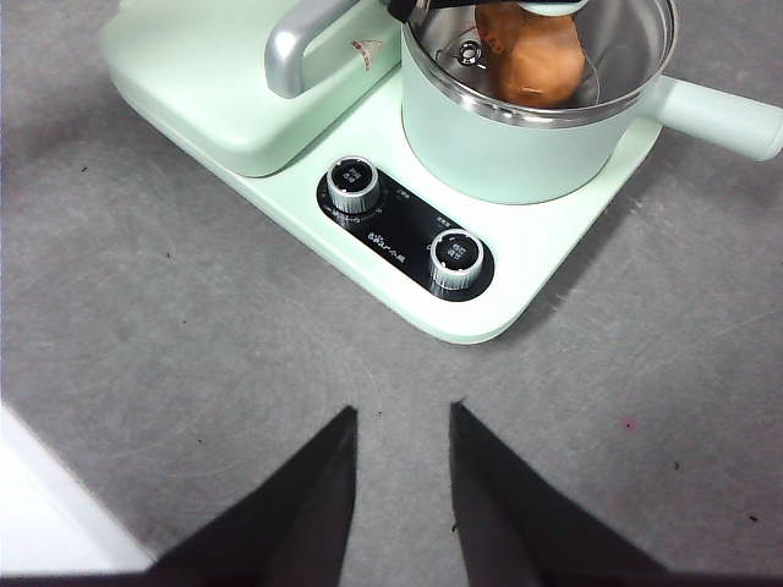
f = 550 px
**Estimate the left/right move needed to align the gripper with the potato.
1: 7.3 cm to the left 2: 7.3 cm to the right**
2

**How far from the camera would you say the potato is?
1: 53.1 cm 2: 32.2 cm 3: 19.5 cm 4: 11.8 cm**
2

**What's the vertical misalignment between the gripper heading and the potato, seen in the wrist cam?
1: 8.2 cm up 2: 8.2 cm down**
1

